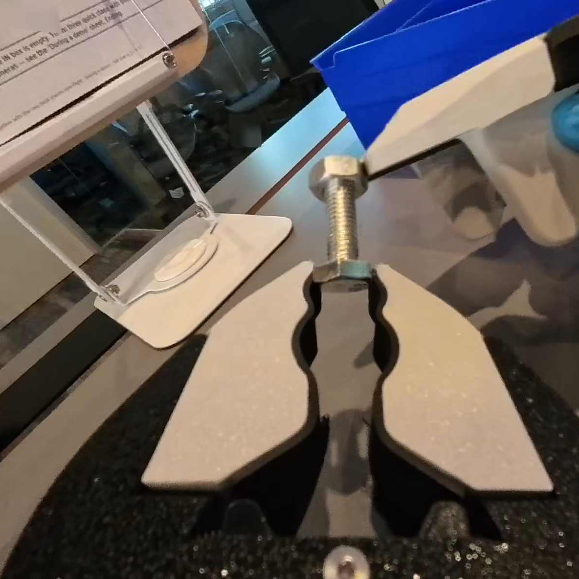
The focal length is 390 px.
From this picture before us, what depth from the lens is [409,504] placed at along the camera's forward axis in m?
0.069

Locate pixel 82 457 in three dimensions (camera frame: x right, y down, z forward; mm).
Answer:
(-34, 29, 72)

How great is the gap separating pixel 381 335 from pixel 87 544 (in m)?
0.069

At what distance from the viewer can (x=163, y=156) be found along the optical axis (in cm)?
310.7

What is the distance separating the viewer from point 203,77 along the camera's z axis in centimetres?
347.9

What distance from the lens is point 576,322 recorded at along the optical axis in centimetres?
16.3

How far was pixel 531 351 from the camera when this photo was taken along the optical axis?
0.165m

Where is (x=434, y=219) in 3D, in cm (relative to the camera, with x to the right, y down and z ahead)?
(10.8, -5.1, 27.5)

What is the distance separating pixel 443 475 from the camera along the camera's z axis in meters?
0.061

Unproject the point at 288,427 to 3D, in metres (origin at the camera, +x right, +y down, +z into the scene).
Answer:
(0.001, 0.025, 0.072)

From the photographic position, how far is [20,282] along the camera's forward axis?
3432mm

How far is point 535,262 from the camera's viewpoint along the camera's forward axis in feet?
0.652

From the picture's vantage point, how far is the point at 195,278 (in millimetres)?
393
